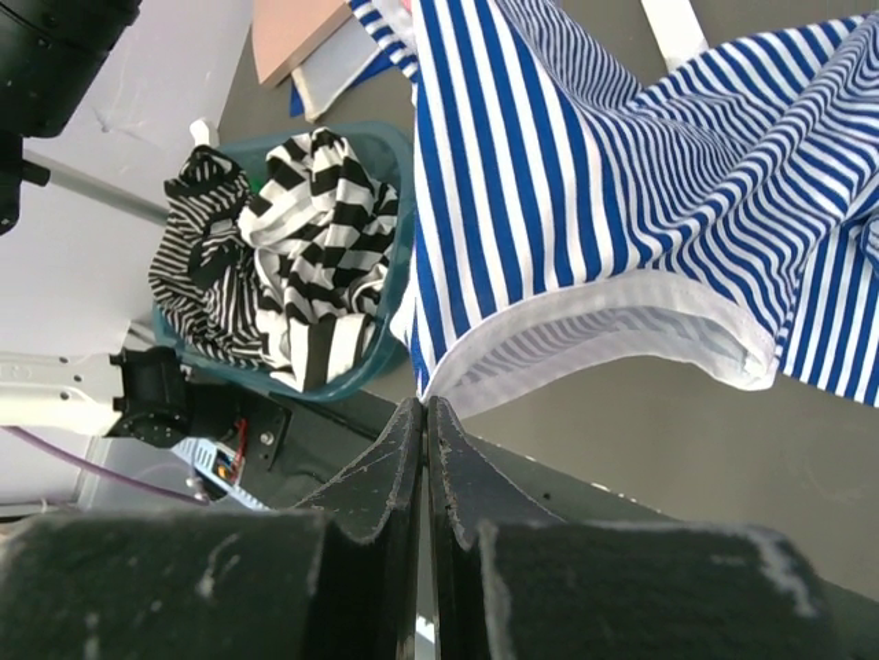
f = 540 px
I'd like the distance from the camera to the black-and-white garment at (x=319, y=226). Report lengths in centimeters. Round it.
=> About 48 centimeters from the camera.
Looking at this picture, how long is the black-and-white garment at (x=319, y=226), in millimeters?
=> It's 218 millimeters long.
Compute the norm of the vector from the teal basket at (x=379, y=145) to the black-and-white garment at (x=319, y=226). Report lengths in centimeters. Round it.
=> It's about 9 centimeters.
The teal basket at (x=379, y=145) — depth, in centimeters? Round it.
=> Estimated at 47 centimeters.
